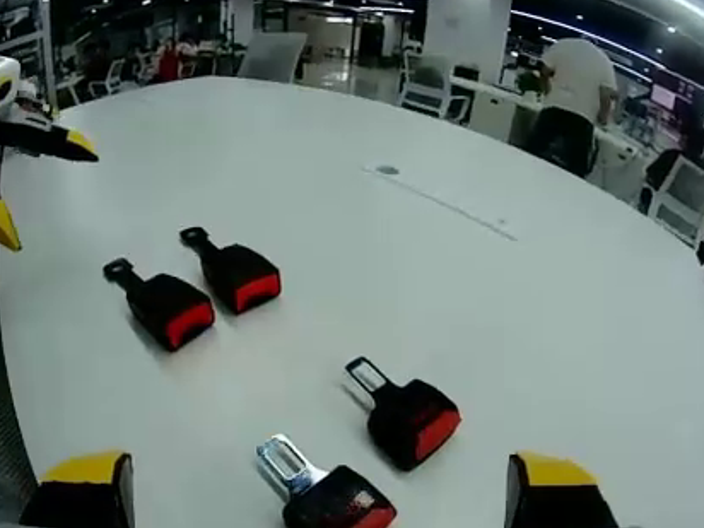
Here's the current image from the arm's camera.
Operator: Which would the camera see as farther away: the surface at <264, 527> or the surface at <503, 416>?
Robot: The surface at <503, 416>.
Operator: How far is the surface at <246, 525> from where the picture was taken?
Robot: 15.8 cm.
Operator: How far into the scene is the surface at <342, 325>, counting from the camera?
Robot: 30.0 cm.
Operator: distance from camera to the surface at <41, 443>?
Robot: 15.6 cm.
